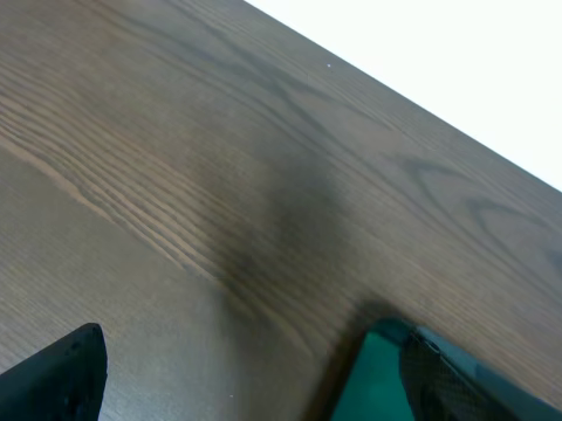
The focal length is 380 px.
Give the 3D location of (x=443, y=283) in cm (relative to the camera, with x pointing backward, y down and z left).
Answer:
(-40.6, 7.6, -16.7)

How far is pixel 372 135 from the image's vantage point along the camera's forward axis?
472mm

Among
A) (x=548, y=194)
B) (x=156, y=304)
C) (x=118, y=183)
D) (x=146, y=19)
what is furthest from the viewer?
(x=548, y=194)

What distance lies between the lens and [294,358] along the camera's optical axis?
13.14 inches

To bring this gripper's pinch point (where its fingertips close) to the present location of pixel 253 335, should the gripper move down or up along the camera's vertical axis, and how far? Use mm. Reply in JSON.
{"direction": "down", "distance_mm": 76}

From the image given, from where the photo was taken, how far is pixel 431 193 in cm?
45.4

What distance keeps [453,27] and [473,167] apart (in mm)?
168

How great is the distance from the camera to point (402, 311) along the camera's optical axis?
0.380 m

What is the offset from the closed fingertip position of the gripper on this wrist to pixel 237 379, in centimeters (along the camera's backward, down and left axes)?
(-22.0, 10.7, 2.9)

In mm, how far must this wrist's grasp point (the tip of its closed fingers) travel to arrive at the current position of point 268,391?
251

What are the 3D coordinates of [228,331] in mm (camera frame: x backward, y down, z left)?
(-329, 106, 46)

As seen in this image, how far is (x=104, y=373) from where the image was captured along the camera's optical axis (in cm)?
9.4

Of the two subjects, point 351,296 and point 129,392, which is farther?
point 351,296

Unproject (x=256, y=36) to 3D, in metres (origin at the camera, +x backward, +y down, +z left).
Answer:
(-0.494, -0.227, 0.032)

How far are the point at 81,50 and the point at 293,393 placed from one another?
0.423 metres

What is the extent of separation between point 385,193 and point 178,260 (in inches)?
9.45

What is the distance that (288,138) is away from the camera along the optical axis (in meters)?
0.436

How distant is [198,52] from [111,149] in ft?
0.564

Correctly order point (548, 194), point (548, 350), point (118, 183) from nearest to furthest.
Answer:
point (118, 183) < point (548, 350) < point (548, 194)

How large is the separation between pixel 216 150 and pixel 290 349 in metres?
0.214

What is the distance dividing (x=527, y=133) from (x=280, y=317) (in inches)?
14.81

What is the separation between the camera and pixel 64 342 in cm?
7.6

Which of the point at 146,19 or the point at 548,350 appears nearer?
the point at 548,350

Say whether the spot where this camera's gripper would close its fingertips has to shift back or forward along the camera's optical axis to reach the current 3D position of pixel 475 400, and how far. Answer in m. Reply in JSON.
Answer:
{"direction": "back", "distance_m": 0.027}

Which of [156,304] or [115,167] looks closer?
[156,304]

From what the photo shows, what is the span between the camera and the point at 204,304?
33.3 centimetres

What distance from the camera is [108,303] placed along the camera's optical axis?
31.2 centimetres
